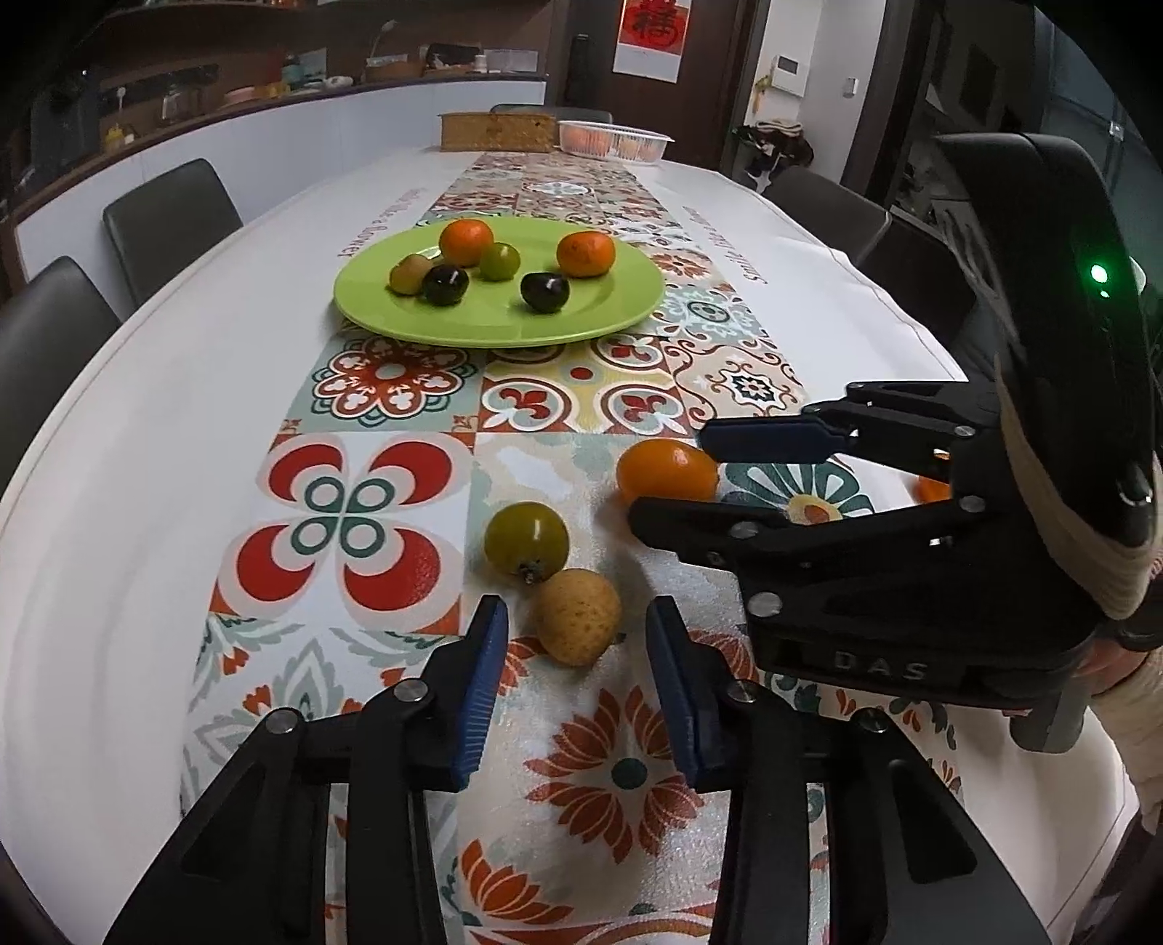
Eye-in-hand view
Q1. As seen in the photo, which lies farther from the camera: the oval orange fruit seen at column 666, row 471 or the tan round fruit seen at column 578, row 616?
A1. The oval orange fruit

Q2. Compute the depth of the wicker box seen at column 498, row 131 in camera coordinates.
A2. 71.7 cm

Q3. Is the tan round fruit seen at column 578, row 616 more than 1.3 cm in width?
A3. Yes

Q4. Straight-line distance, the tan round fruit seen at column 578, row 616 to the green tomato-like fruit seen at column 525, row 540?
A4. 2.8 cm

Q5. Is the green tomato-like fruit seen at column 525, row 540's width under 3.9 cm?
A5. Yes

